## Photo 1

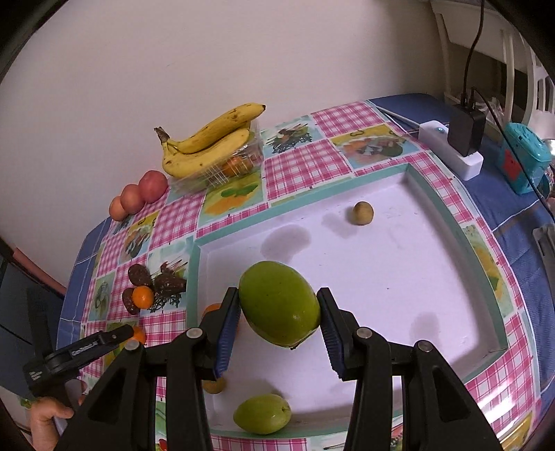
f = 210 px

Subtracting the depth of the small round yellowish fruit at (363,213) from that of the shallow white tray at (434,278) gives -0.045 metres.
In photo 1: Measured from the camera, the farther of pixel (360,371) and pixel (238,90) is pixel (238,90).
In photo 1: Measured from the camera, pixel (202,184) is 0.363 metres away.
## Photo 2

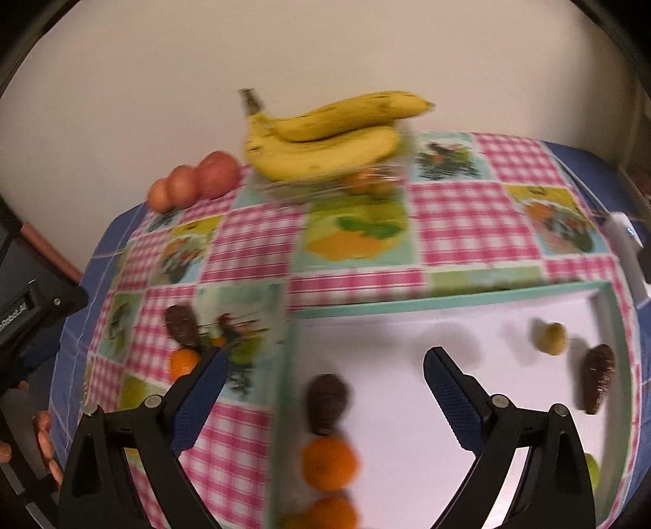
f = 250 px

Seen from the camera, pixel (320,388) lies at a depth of 0.151 metres.
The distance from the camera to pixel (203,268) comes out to 0.284 metres.
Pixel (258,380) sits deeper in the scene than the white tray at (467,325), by 0.033 metres.
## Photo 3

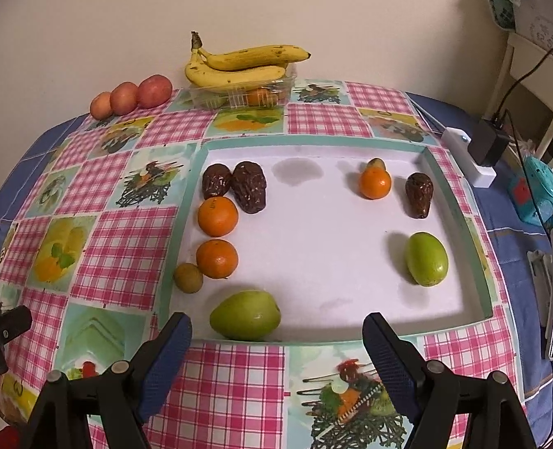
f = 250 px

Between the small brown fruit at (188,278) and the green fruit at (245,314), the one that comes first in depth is the green fruit.
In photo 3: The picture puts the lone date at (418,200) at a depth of 0.239 metres.
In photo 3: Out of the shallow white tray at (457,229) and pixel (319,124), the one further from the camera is pixel (319,124).
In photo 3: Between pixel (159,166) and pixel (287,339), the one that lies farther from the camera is pixel (159,166).
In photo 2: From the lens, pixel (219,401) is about 0.198 metres away.
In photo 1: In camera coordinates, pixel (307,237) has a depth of 0.239 metres.
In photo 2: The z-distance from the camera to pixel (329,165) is 0.226 metres.
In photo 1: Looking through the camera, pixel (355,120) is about 0.346 metres away.
